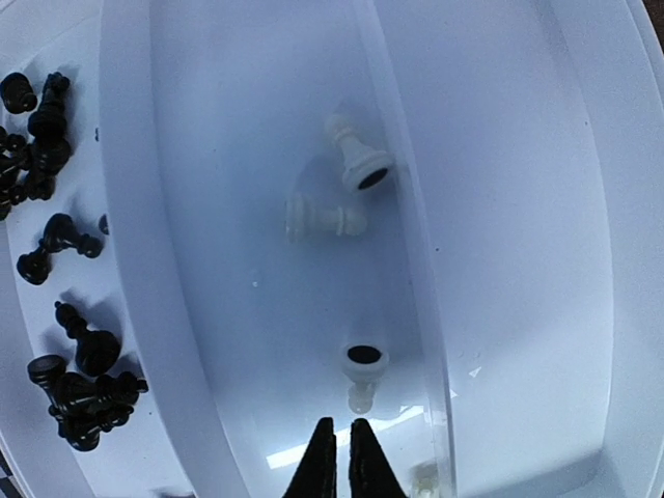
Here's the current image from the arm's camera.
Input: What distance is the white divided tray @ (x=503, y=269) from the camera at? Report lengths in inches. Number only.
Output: 4.3
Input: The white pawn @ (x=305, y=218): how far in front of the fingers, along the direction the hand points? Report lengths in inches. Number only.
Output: 1.7
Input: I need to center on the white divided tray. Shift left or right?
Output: right
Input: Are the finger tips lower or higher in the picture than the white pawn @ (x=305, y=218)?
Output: lower
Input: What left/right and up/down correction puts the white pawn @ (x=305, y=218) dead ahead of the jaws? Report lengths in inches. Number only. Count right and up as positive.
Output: [-0.5, 2.0]
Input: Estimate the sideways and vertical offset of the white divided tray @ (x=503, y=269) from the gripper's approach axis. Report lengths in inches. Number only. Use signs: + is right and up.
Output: [2.1, 1.4]
